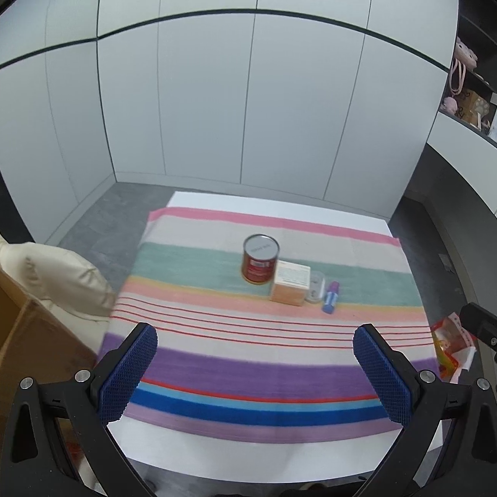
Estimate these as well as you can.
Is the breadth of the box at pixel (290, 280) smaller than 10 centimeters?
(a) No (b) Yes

(b) Yes

